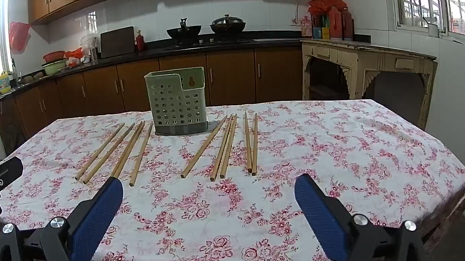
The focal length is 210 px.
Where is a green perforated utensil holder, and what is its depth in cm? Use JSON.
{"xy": [176, 97], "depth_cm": 45.6}
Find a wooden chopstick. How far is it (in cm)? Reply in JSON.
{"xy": [212, 135], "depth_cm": 46.5}
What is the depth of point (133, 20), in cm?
200.4
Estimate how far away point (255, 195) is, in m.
0.28
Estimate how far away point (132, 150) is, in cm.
43.5
